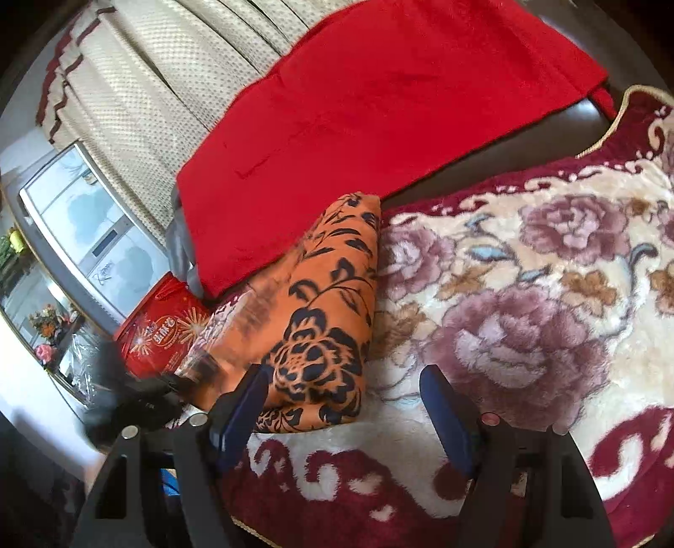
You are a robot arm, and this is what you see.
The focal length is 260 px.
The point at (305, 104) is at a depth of 48.2 cm.
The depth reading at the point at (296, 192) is 54.7 cm.
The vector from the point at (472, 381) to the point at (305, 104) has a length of 62.5 cm.
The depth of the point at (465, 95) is 32.4 cm.
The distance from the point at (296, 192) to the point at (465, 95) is 41.4 cm.
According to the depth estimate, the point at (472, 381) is 15.5 cm from the camera.
